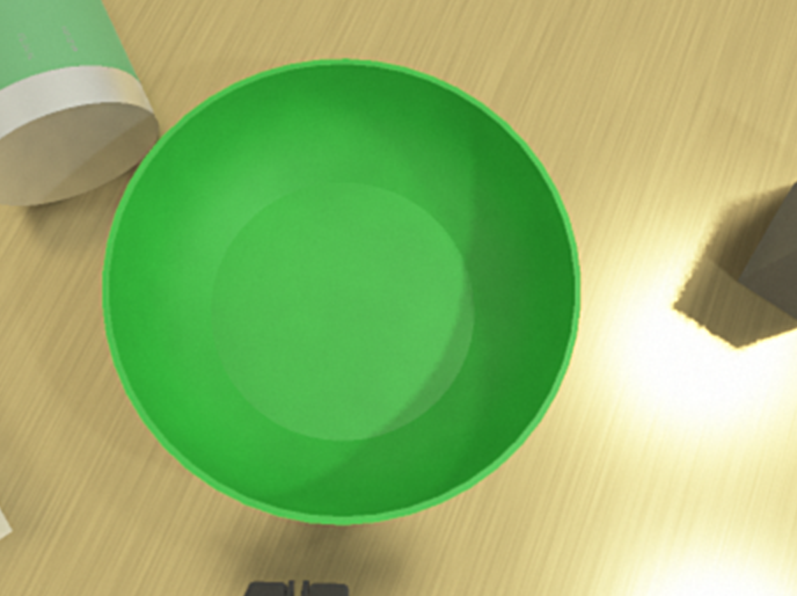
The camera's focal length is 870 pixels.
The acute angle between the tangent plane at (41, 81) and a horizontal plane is 9°.
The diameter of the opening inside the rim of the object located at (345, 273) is 6.0 in.
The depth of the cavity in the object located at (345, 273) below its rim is 2.0 in.
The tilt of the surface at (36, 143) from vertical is 0°.
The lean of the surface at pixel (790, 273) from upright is 0°.
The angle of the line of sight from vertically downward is 13°.
